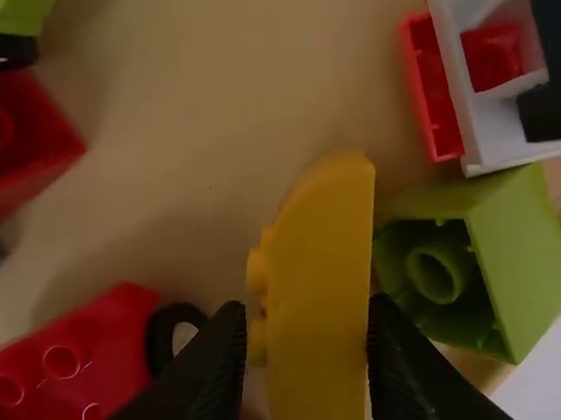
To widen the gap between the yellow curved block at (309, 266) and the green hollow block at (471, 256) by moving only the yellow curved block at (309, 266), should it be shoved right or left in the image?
Left

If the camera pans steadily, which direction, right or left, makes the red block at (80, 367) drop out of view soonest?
Right

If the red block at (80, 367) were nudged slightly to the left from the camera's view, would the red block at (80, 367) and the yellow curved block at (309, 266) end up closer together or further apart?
Further apart

